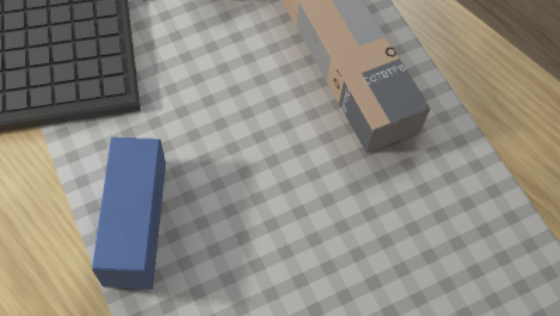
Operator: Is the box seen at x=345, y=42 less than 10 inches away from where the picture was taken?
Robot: nope
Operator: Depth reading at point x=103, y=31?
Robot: 23.8 inches
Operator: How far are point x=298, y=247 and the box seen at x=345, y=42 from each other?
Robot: 6.3 inches
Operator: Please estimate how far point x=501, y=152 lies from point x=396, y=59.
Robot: 4.2 inches
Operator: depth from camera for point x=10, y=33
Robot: 23.7 inches
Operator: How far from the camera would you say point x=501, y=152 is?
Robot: 23.3 inches
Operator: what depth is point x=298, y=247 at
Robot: 21.8 inches
